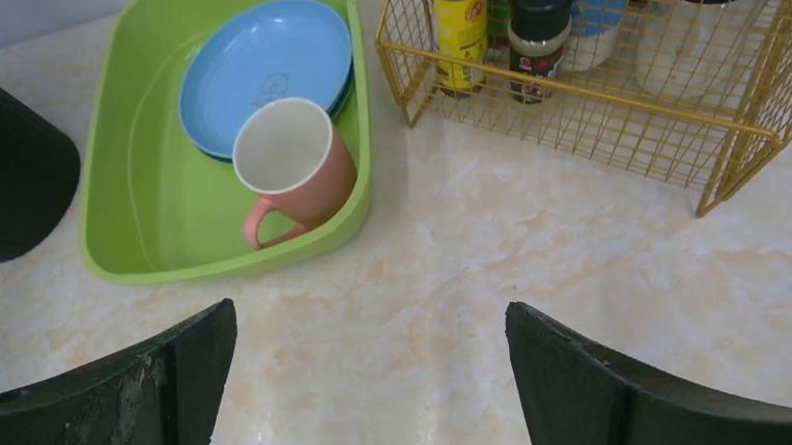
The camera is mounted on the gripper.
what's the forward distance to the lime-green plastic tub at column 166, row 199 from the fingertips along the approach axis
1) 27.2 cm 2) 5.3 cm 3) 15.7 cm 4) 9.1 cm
1
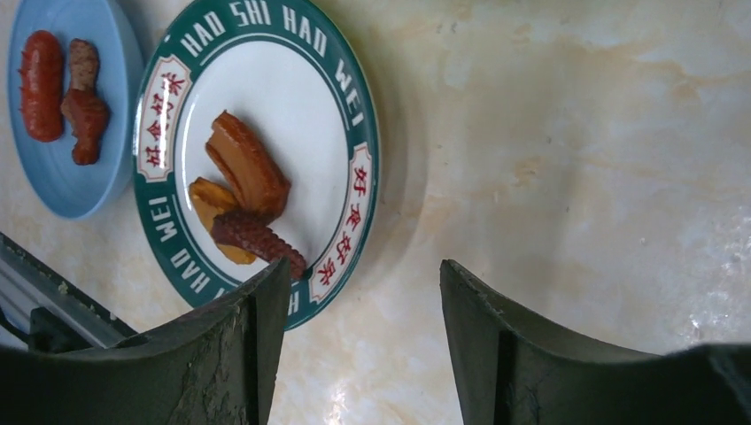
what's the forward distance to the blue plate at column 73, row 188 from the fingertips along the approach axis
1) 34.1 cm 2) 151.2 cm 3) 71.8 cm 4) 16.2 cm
4
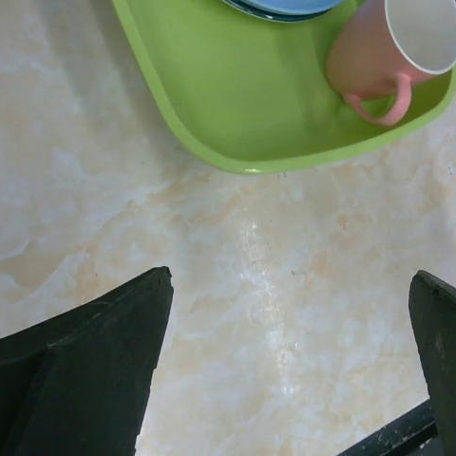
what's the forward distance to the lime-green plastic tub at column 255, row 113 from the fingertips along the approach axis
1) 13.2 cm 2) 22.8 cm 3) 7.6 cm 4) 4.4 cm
2
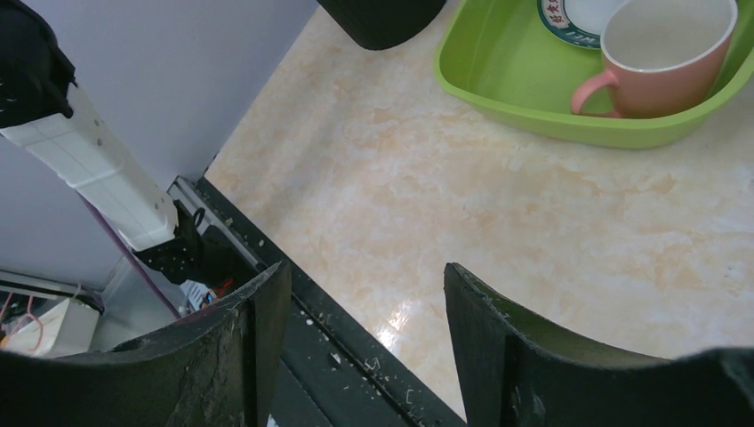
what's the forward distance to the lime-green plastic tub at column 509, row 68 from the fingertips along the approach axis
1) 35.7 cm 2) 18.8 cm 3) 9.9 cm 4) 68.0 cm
1
